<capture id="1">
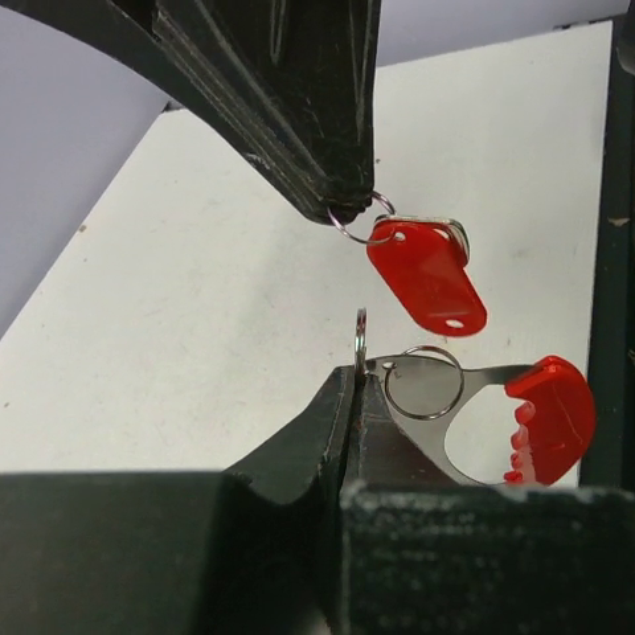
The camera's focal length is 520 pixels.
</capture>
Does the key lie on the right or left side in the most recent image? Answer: right
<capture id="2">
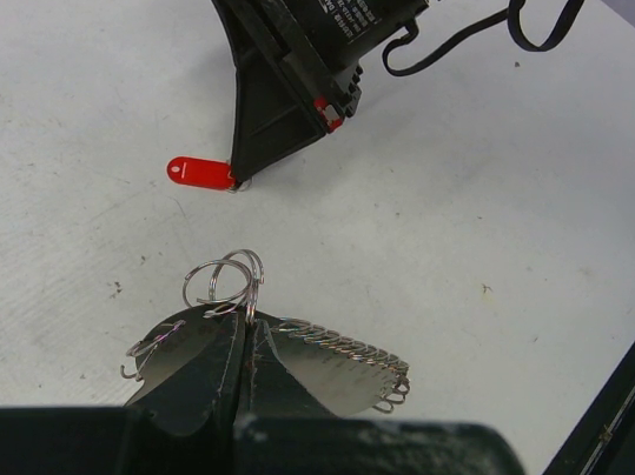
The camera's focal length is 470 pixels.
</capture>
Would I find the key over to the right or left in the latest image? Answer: left
